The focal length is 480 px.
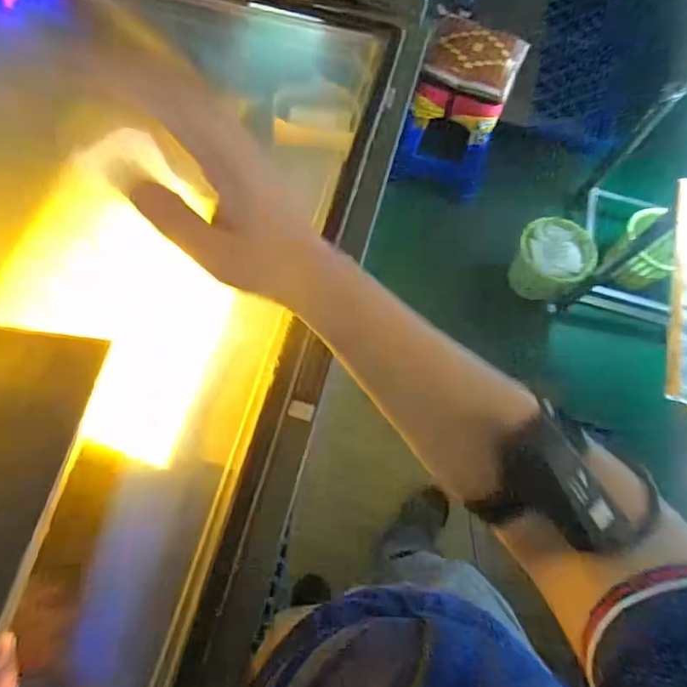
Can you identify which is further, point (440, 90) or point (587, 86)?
point (587, 86)

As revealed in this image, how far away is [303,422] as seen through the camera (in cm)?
63.9

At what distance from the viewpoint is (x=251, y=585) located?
22.50 inches

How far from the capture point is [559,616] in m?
0.300

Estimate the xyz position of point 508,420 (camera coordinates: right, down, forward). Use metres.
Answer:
(0.099, 0.046, 0.290)

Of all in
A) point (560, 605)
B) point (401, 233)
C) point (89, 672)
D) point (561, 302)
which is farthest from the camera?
point (401, 233)

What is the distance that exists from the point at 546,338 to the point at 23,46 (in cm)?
187.1

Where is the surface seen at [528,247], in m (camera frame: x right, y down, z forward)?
(0.681, -0.355, 1.760)

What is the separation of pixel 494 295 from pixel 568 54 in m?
1.058

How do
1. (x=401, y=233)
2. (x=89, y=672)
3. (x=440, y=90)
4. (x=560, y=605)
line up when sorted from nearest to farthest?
(x=560, y=605), (x=89, y=672), (x=440, y=90), (x=401, y=233)

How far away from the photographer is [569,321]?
181.5 centimetres

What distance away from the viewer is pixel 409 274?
2.080m

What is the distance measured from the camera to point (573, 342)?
1825 millimetres

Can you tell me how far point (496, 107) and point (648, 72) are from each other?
59.1 cm

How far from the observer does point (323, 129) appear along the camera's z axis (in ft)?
3.544

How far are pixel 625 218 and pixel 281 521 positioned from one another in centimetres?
186.3

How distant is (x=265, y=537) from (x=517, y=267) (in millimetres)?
1553

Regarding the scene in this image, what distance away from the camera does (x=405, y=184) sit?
1.914m

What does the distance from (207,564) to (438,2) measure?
240.5 centimetres

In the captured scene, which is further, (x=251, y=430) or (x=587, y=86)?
(x=587, y=86)

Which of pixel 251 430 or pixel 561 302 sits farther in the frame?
pixel 561 302

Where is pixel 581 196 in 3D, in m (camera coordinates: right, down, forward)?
(1.020, -0.634, 2.046)

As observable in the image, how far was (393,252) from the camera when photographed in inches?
80.58
